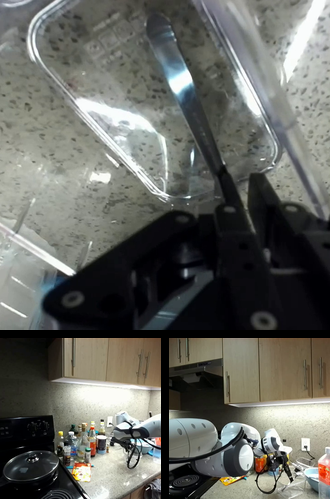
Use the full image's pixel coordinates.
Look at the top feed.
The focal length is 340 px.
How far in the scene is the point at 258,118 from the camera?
196mm

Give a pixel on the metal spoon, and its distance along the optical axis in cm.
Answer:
[180, 82], 17.5 cm

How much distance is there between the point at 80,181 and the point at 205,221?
0.465ft

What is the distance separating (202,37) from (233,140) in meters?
0.069

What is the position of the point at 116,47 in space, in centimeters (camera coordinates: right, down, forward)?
(-2.5, -6.0, 17.3)

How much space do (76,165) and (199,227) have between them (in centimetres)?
13.6

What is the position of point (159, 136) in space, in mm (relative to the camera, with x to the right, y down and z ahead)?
(-3, -18, 213)

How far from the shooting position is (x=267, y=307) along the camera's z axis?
0.072 metres

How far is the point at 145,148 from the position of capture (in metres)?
0.220

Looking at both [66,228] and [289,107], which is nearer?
[289,107]

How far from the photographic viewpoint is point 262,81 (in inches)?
6.90

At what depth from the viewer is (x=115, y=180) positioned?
9.63 inches

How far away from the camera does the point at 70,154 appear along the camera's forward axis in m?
0.230

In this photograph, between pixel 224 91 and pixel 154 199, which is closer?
pixel 224 91

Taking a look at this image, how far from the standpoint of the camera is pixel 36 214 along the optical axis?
11.03 inches

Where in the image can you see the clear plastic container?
(270, 92)

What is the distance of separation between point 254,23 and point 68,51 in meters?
0.096

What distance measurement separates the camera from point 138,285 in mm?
95

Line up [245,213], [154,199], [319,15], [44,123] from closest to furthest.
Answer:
[245,213]
[319,15]
[44,123]
[154,199]
